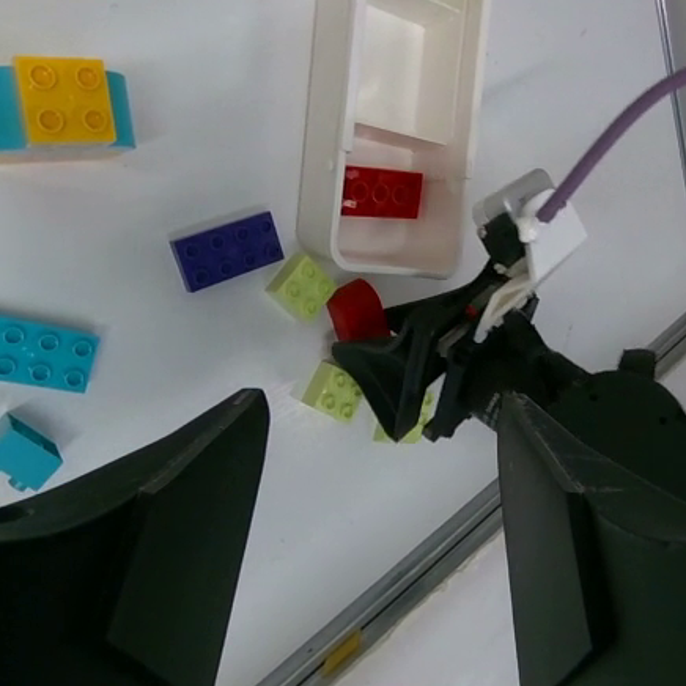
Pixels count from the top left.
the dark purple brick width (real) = 3.1 cm.
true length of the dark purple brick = 6.1 cm.
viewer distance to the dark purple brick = 37.2 cm.
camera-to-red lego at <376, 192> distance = 41.5 cm.
